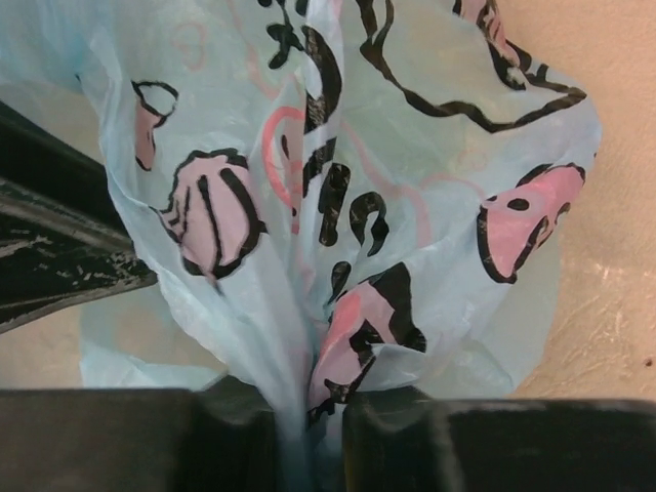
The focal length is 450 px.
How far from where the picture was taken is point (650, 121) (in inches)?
7.48

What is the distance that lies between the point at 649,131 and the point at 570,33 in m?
0.056

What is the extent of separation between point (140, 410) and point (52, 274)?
0.111 meters

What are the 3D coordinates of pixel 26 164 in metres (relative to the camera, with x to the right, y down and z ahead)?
(-0.088, -0.024, 0.127)

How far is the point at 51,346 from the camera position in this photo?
306mm

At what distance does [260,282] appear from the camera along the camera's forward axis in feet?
0.314

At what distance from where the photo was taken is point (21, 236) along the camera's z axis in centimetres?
11.3

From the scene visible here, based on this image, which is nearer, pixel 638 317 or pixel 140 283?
pixel 140 283

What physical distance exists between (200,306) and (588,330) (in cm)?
17.3

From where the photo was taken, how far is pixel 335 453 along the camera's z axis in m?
0.091

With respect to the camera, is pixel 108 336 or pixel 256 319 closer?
pixel 256 319

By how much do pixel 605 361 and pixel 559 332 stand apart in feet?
0.070

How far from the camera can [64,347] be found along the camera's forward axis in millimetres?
301

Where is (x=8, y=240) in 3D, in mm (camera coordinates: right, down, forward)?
(-83, -1, 113)

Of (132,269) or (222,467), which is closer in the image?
(222,467)

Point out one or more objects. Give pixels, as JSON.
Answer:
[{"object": "thin light-blue translucent plastic bag", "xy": [451, 134]}]

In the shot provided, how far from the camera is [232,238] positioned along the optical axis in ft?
0.323

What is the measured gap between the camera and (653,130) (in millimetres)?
189
